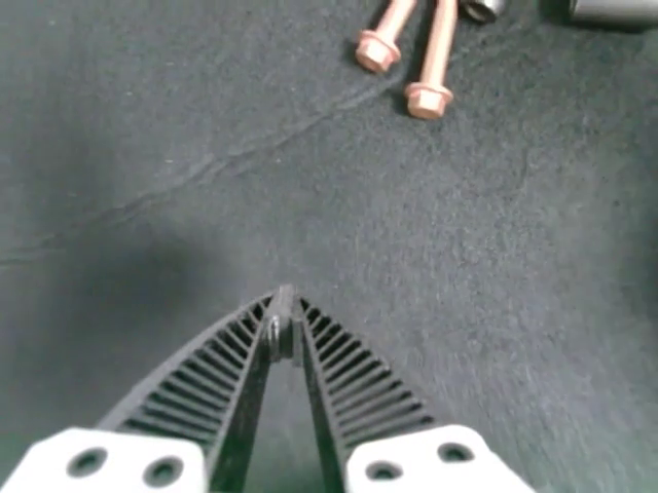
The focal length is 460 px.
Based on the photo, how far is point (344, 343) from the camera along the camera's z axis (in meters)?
0.10

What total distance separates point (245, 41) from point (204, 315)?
135 millimetres

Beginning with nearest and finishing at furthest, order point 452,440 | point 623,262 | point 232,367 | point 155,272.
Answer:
1. point 452,440
2. point 232,367
3. point 623,262
4. point 155,272

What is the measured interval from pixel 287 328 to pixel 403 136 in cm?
12.3

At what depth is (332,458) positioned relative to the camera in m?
0.08

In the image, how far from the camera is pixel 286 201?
0.726 ft

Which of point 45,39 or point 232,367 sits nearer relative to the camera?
point 232,367

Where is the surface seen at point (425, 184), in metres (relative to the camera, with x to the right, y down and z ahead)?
(0.043, -0.028, 0.208)

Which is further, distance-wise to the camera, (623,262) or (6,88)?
(6,88)

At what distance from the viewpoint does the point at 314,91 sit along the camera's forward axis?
21.7 cm

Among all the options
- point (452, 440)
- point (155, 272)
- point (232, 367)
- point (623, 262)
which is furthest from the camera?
point (155, 272)

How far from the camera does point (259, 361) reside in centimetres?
10.9

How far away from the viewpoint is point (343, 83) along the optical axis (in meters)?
0.21

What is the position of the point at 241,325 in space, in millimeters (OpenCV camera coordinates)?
(-21, 19, 111)

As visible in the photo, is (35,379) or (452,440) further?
(35,379)

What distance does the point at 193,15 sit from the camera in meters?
0.23

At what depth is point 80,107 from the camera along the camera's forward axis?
9.56 inches

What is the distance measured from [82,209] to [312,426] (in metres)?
0.16

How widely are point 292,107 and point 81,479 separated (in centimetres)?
18.3

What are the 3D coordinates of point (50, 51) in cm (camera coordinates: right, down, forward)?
(-14.7, -10.3, 24.6)

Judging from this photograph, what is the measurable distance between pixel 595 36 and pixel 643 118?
0.04 m

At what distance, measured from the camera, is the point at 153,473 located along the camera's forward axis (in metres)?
0.07

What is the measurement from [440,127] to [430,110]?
0.044 feet
